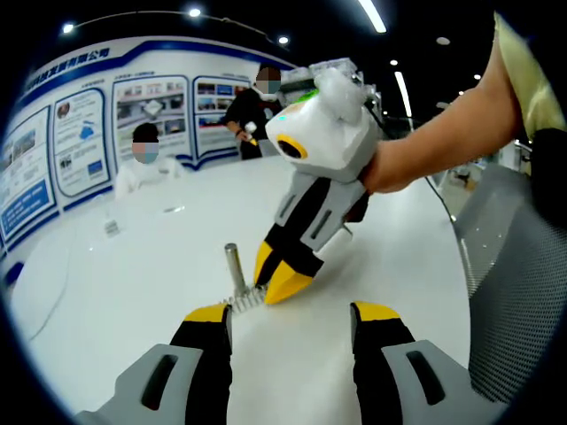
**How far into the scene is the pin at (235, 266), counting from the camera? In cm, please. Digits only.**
16

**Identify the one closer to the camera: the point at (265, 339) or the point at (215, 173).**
point at (265, 339)

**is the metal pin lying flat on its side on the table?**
No, it's standing upright.

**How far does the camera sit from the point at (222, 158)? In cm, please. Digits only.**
237

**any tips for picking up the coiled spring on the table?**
Grip it lightly across the coils so it doesn't get squashed or roll away.

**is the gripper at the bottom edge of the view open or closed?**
It's open, with a clear gap between its two fingers.

